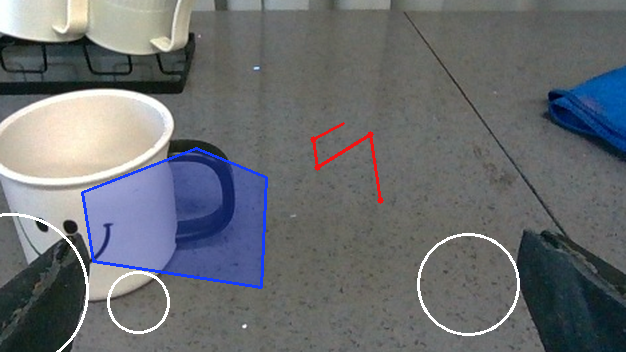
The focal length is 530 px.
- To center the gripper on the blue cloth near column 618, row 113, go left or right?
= right
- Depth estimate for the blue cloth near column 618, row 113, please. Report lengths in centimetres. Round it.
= 43
